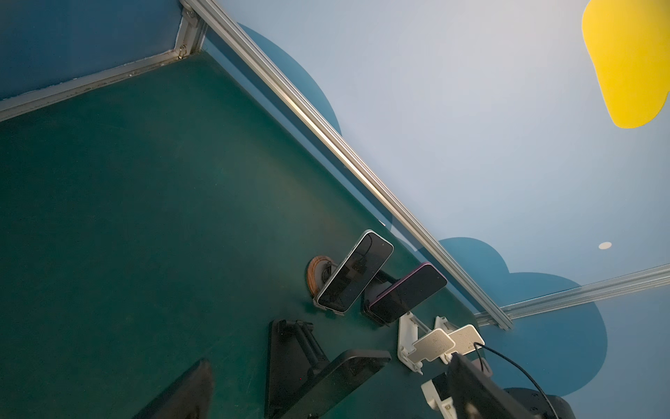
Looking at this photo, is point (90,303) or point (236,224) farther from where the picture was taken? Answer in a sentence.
From the camera's viewpoint, the farther of point (90,303) and point (236,224) is point (236,224).
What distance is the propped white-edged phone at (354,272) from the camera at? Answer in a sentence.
From where the picture was taken, the propped white-edged phone at (354,272) is about 14.8 inches away.
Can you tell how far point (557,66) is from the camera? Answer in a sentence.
Seen from the camera, point (557,66) lies at a depth of 15.7 inches.
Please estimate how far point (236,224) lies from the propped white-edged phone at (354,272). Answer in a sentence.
The 3D distance between point (236,224) and the propped white-edged phone at (354,272) comes to 7.7 inches.
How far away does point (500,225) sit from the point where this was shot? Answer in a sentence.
The depth of point (500,225) is 24.3 inches.
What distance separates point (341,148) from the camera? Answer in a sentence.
In camera coordinates, point (341,148) has a depth of 20.5 inches.
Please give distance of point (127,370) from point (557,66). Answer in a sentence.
The actual distance between point (127,370) and point (557,66) is close to 27.9 inches.
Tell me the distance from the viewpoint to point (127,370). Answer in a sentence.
The camera sees point (127,370) at a depth of 8.5 inches.
